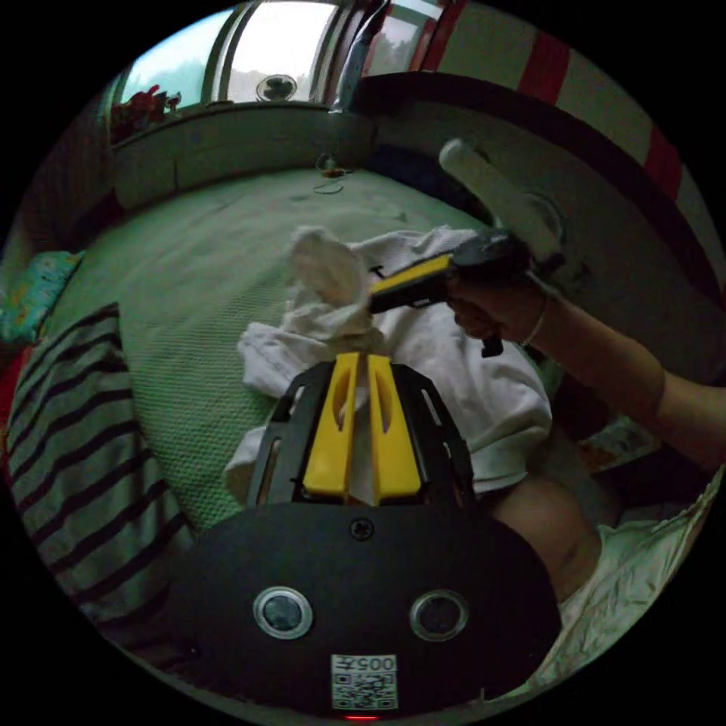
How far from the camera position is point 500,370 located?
11.85 inches

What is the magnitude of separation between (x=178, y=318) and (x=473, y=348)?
47.1 cm

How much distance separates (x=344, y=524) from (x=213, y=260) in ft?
1.599

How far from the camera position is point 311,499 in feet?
0.203

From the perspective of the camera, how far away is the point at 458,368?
0.292 metres

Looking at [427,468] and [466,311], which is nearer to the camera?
[427,468]

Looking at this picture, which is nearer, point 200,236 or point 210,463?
point 210,463

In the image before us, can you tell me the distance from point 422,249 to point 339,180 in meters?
0.774

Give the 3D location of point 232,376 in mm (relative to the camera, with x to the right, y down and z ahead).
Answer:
(-166, 9, 235)

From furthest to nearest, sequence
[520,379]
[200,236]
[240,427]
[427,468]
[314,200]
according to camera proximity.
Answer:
[314,200] → [200,236] → [520,379] → [240,427] → [427,468]

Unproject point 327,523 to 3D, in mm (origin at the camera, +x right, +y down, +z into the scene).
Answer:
(-10, 41, 47)

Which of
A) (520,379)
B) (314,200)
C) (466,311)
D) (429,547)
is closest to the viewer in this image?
(429,547)

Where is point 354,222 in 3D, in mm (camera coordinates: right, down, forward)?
(-33, -395, 499)

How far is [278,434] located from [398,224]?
66.3 cm

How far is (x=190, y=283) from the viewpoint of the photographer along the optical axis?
0.953ft

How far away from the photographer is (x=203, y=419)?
201 millimetres

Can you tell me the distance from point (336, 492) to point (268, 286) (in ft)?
1.137

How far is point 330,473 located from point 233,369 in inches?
9.30

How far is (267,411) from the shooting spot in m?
0.228

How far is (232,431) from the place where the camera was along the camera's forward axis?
0.675 feet

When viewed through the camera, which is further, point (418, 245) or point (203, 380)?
point (418, 245)

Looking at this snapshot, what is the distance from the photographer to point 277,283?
1.067 feet

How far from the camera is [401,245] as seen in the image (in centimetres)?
42.9
